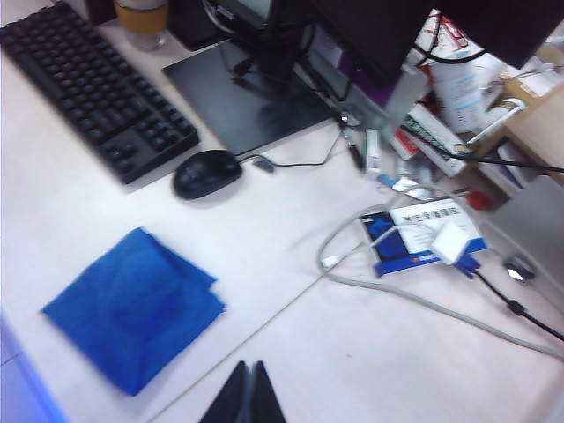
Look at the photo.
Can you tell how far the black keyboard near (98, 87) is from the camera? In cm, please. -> 62.3 cm
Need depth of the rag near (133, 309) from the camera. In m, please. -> 0.449 m
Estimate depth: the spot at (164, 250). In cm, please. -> 53.5 cm
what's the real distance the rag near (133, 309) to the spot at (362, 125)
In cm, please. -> 48.7 cm
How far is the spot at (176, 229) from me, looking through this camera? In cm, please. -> 56.7 cm
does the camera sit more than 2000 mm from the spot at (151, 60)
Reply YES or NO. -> NO
